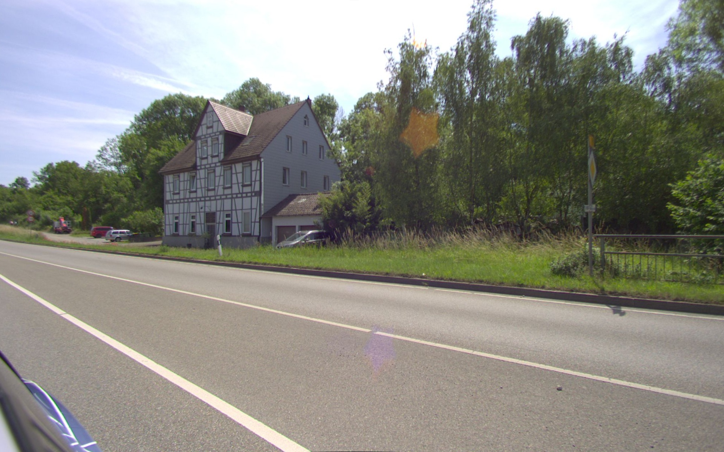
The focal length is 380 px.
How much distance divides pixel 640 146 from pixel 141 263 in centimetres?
2411

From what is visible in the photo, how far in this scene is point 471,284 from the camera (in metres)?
8.42

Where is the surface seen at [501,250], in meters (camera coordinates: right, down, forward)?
(4.71, 0.80, 12.22)

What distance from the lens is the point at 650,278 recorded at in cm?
755

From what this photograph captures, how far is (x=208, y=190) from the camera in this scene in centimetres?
3718

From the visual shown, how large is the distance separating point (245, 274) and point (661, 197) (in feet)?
65.3

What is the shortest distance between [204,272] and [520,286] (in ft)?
33.2

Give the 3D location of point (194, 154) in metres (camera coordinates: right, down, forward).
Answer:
(-17.86, -7.53, 41.33)

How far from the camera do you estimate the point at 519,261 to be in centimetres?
1020

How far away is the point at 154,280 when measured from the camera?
10.9m

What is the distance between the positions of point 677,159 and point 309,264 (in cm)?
1704

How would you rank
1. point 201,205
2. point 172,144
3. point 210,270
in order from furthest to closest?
point 172,144
point 201,205
point 210,270

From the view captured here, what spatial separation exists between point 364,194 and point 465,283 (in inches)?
736

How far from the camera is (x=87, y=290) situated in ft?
30.2

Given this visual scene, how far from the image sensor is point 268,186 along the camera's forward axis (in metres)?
33.3

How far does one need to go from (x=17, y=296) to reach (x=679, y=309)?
42.7 feet

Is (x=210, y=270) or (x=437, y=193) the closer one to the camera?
(x=210, y=270)

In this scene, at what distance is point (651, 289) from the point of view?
675 centimetres

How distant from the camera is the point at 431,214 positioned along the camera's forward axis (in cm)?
2213

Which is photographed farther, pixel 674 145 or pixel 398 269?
pixel 674 145

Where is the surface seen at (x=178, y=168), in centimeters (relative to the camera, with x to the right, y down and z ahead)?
(-1892, -578, 3992)

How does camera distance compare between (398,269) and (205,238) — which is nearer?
(398,269)

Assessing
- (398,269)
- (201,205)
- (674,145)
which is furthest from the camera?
(201,205)
